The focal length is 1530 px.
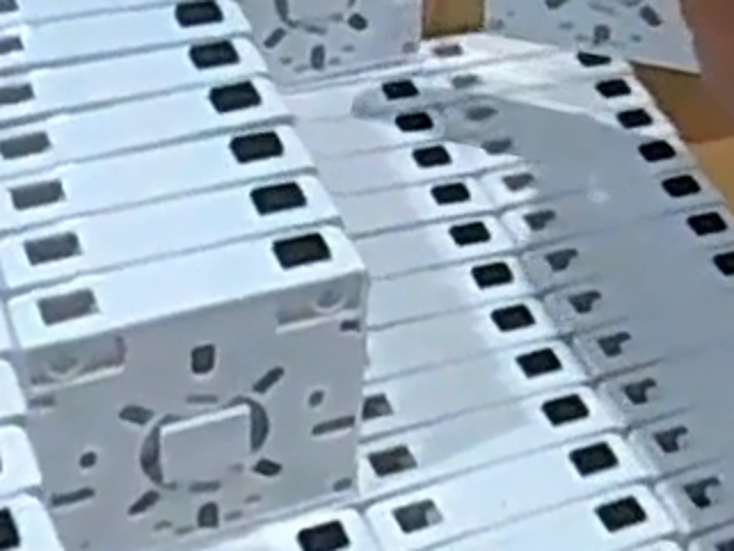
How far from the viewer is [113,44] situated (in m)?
0.45

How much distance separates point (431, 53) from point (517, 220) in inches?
4.26

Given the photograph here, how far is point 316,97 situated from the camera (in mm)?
580

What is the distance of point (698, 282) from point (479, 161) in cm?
9.6

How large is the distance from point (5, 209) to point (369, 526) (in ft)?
0.43

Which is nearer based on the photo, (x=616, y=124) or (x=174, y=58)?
(x=174, y=58)

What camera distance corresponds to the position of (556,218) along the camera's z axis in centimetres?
54.1

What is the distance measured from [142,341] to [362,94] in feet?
0.78

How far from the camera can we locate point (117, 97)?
43.0cm

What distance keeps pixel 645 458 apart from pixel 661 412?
0.072ft

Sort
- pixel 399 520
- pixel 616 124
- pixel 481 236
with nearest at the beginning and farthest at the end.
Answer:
pixel 399 520 → pixel 481 236 → pixel 616 124

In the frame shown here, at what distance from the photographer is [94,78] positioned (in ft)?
1.42

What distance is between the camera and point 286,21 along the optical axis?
573mm

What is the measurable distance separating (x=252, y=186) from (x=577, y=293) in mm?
152

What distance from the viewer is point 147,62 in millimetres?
440

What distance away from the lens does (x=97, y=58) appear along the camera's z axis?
1.447 ft

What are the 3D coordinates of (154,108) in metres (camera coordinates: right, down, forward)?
(-0.058, -0.046, 0.425)

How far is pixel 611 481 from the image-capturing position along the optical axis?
45.0 centimetres

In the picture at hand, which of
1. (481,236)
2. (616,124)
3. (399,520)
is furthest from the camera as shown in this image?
(616,124)

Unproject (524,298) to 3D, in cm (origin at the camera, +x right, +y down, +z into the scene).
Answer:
(5.3, 0.8, 50.8)

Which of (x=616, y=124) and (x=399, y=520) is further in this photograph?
(x=616, y=124)

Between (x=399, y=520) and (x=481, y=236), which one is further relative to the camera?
(x=481, y=236)

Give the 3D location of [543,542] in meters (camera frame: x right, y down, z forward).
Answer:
(0.050, 0.076, 0.434)
